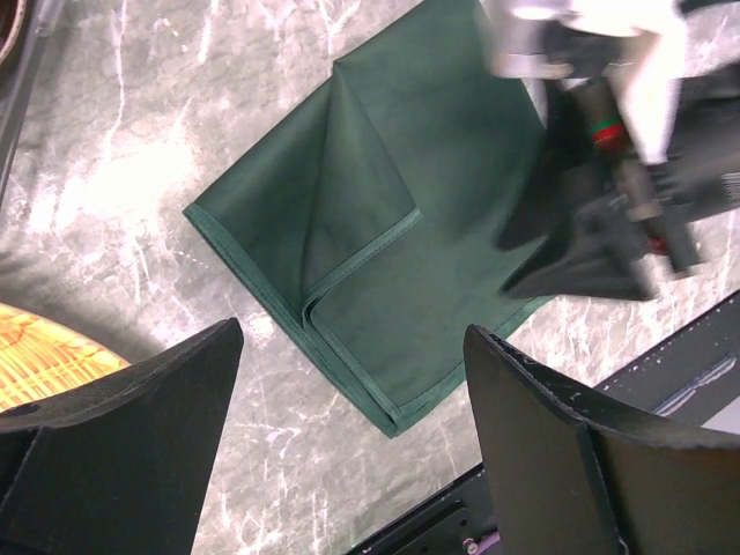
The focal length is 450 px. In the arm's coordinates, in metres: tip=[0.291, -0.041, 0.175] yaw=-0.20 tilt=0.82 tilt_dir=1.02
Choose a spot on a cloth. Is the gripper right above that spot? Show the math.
Cloth: at (359, 219)
Spot straight below the gripper: (276, 276)
Offset right in the picture ≈ 0.058 m
Offset up in the picture ≈ 0.038 m
Picture right, in the arm's axes = (cos(yaw), sin(yaw)) = (cos(-0.20), sin(-0.20)) = (0.980, -0.199)
Picture up, in the arm's axes = (-sin(yaw), cos(yaw)) = (0.199, 0.980)
Move = offset right × picture right + offset up × picture up = 0.058 × (0.980, -0.199) + 0.038 × (0.199, 0.980) = (0.064, 0.026) m
Target = tip + move = (0.291, -0.041) + (0.064, 0.026) = (0.355, -0.015) m
Length of the move = √(0.064² + 0.026²) = 0.069 m
Lined up (within 0.02 m)? 0.069 ≥ 0.02, so no
